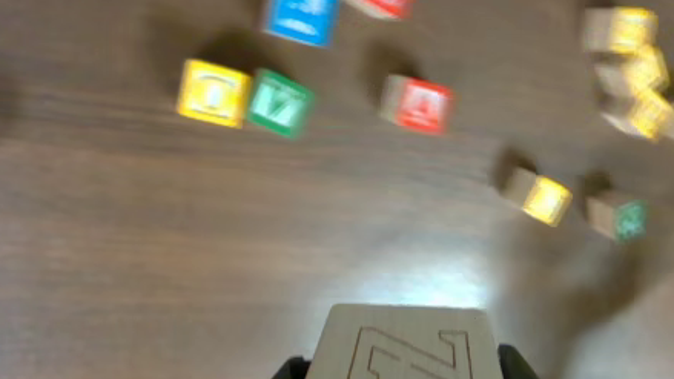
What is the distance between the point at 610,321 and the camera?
18.74 inches

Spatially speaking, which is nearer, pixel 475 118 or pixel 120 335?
pixel 120 335

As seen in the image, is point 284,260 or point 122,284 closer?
point 122,284

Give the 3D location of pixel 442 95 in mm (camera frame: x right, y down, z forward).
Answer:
(69, -60, 319)

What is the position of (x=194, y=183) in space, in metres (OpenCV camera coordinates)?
(-0.088, -0.004, 0.322)

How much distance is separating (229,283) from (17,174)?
137 mm

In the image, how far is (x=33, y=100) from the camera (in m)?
0.285

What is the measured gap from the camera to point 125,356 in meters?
0.342

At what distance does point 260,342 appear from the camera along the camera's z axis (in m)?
0.368

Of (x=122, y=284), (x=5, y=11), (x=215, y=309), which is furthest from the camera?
(x=215, y=309)

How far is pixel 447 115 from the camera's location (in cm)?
35.8

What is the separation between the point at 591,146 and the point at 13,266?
0.423 meters

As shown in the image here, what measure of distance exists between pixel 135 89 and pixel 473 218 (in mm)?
254

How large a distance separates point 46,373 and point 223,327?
0.109 m

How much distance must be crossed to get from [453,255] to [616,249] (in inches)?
7.11

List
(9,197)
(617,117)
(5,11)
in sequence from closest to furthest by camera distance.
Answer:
(5,11), (9,197), (617,117)

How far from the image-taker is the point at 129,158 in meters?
0.307

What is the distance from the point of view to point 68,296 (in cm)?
32.1

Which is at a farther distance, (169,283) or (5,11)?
(169,283)

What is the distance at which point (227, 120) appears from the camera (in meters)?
0.286

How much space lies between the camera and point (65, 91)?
0.288 metres

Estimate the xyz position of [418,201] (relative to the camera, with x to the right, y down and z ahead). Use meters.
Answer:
(0.062, 0.009, 0.372)

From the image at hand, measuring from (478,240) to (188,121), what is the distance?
0.236m
